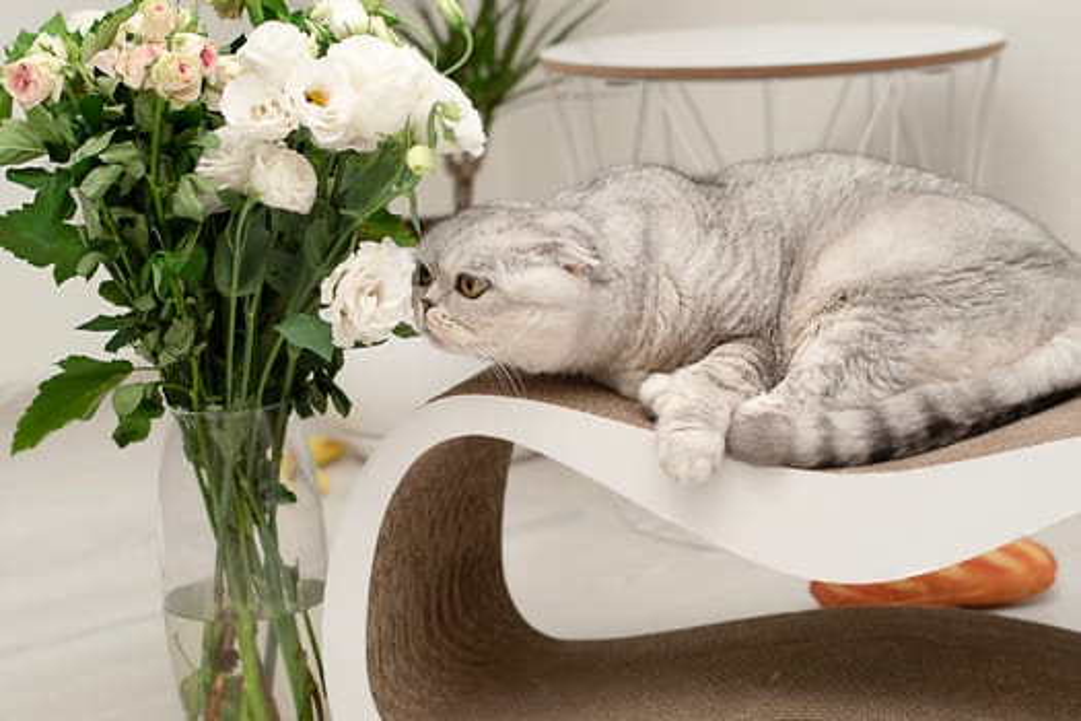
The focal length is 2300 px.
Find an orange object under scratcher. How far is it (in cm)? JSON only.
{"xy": [956, 581], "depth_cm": 219.4}
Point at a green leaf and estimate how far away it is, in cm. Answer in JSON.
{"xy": [68, 398], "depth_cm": 161.5}
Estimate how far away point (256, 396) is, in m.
1.665
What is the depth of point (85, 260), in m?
1.559
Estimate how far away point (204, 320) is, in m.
1.622
